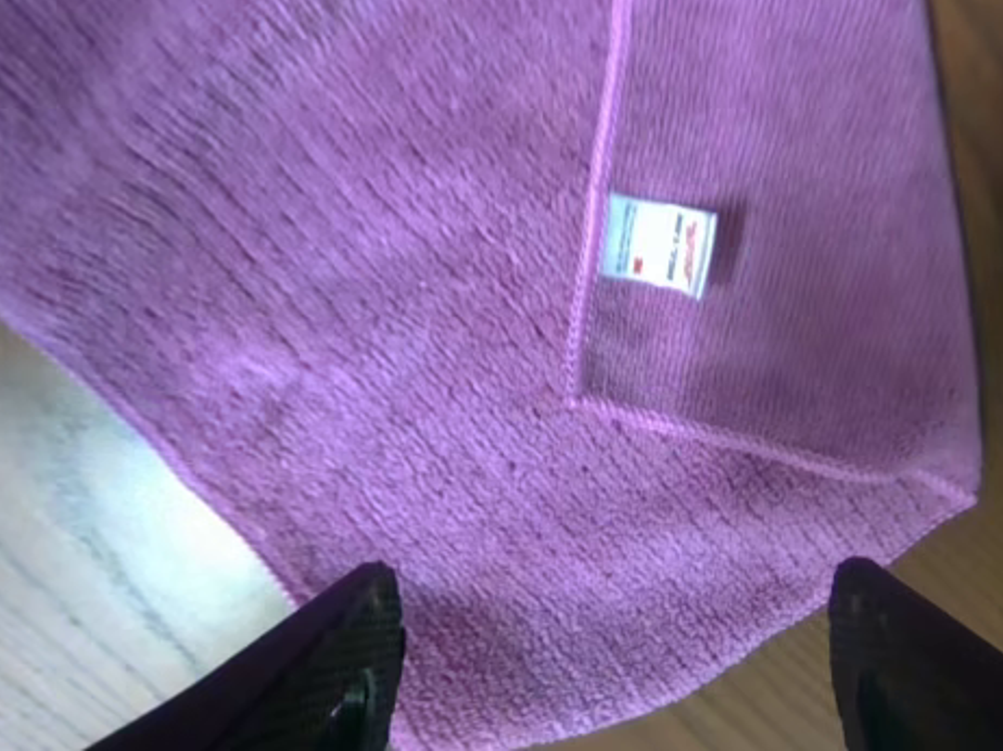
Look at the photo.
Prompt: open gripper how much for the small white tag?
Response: Around 2.8cm

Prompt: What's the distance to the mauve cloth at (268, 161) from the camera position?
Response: Around 18.5cm

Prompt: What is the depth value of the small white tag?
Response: Around 18.9cm

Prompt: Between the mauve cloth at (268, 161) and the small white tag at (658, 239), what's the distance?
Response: Around 10.5cm

